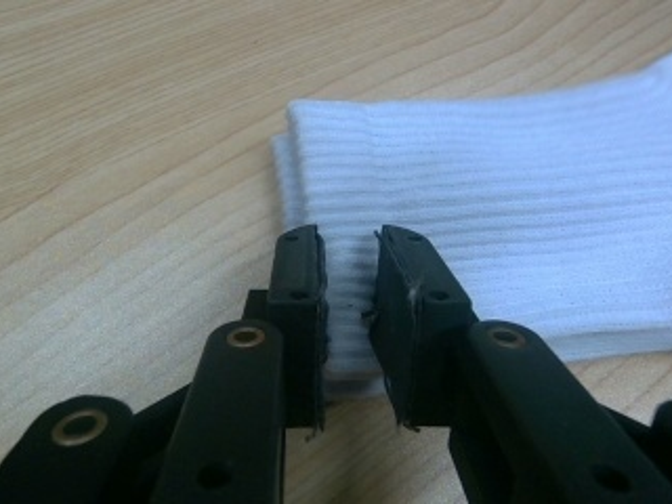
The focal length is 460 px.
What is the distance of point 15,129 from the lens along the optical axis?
133 mm

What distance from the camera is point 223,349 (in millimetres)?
66

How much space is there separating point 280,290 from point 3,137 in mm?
116

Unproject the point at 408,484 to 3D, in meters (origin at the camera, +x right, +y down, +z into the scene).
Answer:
(0.016, 0.051, 0.101)

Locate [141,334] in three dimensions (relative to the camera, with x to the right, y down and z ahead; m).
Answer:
(-0.049, 0.021, 0.111)

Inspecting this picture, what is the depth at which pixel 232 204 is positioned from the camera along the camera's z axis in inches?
5.02

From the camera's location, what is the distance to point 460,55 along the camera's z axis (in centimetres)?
15.5

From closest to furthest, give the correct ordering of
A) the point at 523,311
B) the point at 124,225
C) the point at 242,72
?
1. the point at 523,311
2. the point at 124,225
3. the point at 242,72

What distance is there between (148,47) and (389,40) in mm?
82

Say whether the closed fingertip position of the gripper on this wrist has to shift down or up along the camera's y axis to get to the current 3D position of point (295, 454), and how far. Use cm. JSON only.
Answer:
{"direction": "down", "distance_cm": 3.8}

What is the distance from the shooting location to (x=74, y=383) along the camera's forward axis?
4.15 inches

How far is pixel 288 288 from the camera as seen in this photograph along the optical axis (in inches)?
2.98

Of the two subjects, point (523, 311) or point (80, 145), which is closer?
point (523, 311)

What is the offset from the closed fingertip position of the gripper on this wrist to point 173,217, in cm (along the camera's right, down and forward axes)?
(-4.8, -1.7, 1.1)

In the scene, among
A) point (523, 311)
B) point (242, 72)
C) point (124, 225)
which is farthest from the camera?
point (242, 72)

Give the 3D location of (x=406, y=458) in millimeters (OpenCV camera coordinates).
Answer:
(16, 47, 103)

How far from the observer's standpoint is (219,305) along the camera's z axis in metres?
0.116

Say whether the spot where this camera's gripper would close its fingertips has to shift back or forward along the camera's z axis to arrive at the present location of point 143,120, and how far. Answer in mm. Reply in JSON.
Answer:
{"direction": "forward", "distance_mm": 23}

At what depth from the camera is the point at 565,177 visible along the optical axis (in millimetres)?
117

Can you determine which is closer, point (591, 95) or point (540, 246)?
point (540, 246)

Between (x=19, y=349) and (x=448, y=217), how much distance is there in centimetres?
10.9

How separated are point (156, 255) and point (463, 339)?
84mm

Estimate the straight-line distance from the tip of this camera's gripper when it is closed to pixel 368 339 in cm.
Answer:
2.1

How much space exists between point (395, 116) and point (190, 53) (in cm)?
7.7

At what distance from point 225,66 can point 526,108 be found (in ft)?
0.309

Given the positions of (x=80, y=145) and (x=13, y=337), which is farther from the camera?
(x=80, y=145)

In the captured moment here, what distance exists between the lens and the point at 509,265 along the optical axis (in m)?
0.105
